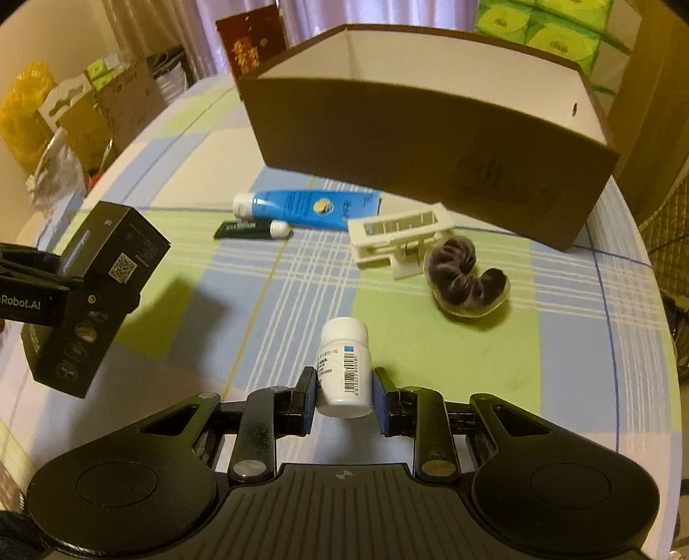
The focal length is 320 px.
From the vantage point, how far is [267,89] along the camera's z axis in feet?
0.819

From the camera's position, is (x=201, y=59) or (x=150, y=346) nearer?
(x=150, y=346)

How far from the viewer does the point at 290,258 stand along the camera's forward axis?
0.281m

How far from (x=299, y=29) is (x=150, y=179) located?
1.213m

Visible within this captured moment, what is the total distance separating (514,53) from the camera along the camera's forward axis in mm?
283

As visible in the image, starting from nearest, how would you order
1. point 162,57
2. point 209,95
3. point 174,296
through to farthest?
point 174,296 < point 209,95 < point 162,57

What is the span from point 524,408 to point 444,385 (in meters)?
0.062

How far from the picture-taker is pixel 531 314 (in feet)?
0.733

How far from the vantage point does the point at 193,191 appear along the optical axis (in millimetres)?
353

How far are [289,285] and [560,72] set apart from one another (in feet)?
1.410

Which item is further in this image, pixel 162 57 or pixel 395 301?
pixel 162 57

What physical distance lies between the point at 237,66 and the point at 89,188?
2.840ft

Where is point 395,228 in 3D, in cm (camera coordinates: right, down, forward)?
(4.3, -5.7, 26.2)

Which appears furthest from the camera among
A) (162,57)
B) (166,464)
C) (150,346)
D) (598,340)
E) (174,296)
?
(162,57)

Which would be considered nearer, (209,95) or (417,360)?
(417,360)

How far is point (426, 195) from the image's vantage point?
0.285 metres

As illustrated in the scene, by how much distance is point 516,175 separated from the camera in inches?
8.43

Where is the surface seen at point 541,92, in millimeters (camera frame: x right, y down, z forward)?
(268, -278, 308)

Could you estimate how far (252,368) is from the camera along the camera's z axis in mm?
228

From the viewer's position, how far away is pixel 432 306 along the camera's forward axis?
239 millimetres

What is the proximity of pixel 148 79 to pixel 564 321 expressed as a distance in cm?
157.5

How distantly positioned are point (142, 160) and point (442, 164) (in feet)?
1.559

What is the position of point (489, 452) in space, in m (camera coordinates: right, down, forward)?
(0.035, 0.037, 0.066)
